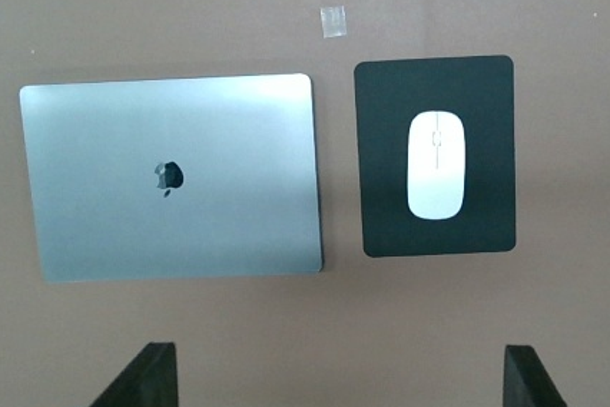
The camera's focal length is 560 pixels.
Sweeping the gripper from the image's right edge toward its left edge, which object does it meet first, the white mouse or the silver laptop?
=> The white mouse.
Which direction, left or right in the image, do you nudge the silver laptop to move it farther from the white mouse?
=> Left.
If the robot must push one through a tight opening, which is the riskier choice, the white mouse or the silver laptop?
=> The silver laptop.
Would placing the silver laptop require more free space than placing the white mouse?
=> Yes.
